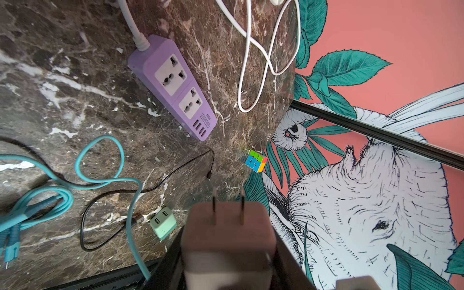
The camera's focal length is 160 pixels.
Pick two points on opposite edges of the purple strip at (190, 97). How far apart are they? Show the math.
Real size ≈ 15.5 cm
Edges: (146, 49), (215, 125)
Size in pixels = √((215 − 146)² + (125 − 49)²) = 103 px
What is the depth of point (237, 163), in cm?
55.2
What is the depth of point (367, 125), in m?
0.70
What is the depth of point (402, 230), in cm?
55.1
